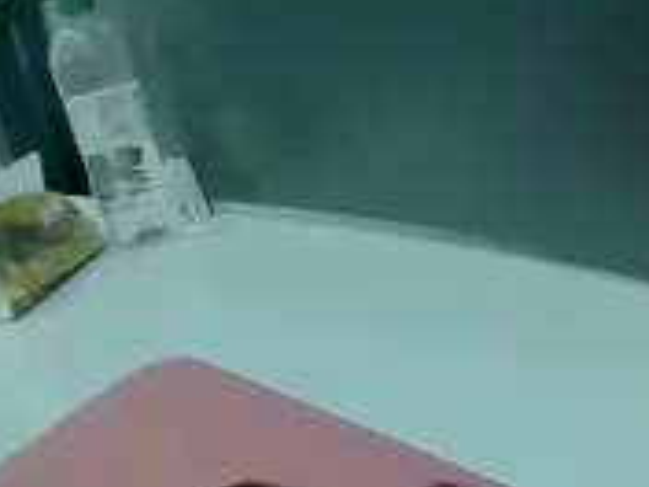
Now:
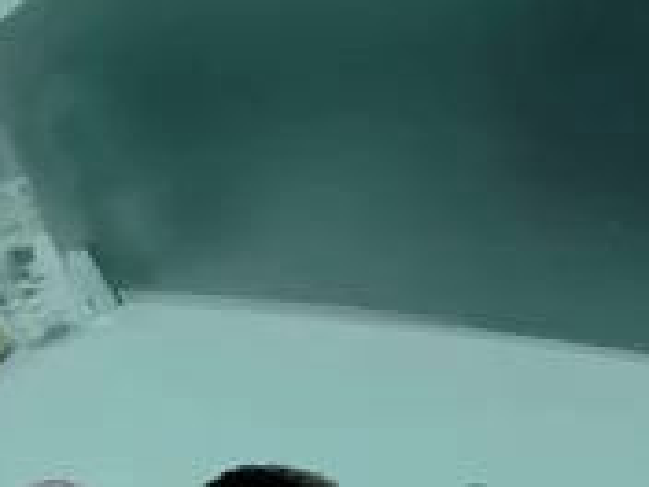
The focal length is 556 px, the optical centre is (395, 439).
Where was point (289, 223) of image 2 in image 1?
[397, 149]
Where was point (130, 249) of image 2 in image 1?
[230, 160]
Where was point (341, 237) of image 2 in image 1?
[445, 167]
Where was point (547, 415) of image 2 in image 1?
[624, 337]
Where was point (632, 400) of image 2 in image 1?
out of view
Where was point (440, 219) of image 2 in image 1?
[542, 159]
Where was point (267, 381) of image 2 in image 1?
[367, 289]
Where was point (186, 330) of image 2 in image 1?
[279, 241]
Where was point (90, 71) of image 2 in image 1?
out of view
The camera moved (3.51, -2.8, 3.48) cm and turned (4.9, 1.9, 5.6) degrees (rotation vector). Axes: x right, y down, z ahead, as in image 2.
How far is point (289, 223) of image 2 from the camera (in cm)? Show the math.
In image 1: (397, 149)
Lens distortion: too large to triangulate
Depth by eye: about 30.9 cm
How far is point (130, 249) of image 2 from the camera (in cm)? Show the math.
In image 1: (230, 160)
Lens distortion: too large to triangulate
Depth by eye: about 40.2 cm
